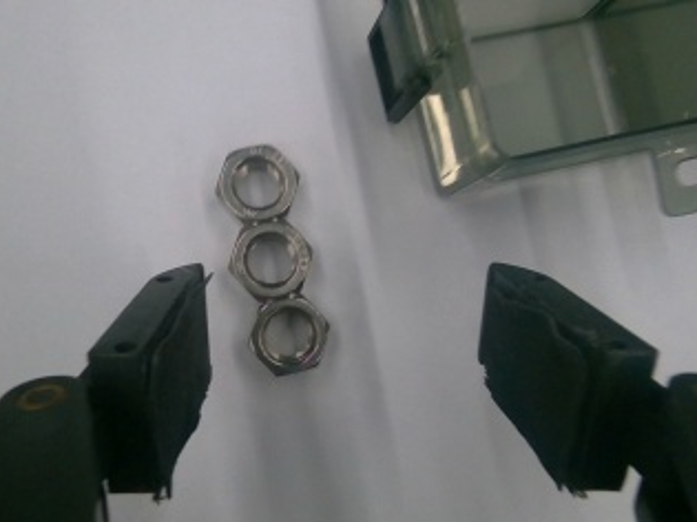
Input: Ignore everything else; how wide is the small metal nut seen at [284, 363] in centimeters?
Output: That'd be about 2.3cm.
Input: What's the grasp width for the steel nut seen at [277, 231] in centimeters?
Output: I'd estimate 2.3cm.
